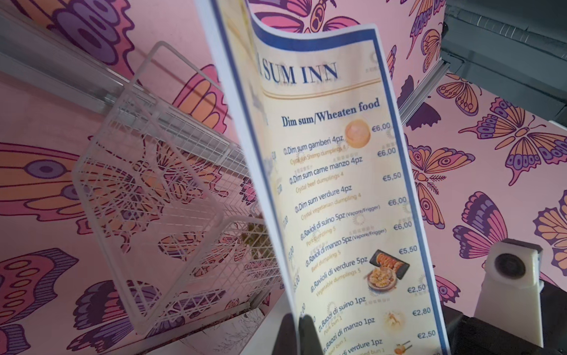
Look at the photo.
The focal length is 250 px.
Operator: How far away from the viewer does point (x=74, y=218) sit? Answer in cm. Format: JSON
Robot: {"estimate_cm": 28.0}
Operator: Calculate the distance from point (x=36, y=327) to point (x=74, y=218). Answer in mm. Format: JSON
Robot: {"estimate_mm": 165}
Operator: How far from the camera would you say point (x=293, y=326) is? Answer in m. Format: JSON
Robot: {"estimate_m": 0.083}
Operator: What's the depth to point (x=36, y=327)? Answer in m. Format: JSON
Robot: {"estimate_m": 0.324}
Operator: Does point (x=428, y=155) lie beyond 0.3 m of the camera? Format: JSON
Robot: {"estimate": true}
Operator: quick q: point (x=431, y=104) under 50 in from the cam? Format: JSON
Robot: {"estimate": true}
